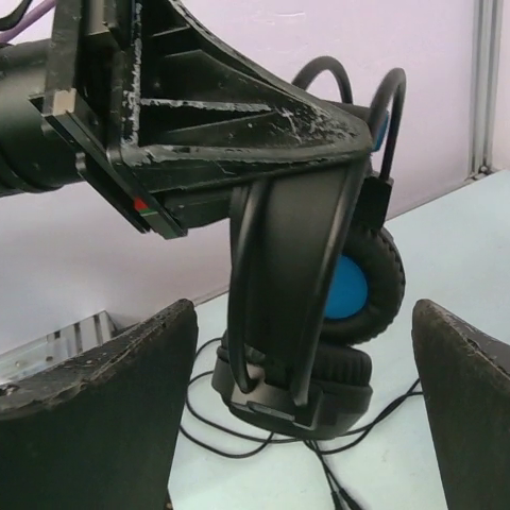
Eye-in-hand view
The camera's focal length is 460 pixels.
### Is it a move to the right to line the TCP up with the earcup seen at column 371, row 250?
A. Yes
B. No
A. Yes

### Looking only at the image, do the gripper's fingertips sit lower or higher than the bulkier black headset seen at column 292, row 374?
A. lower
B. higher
B. higher

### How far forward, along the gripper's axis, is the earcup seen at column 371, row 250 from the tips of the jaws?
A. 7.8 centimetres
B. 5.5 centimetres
B. 5.5 centimetres

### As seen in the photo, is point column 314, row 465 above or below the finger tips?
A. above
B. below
B. below

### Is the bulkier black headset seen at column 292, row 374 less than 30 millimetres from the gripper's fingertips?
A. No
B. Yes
A. No

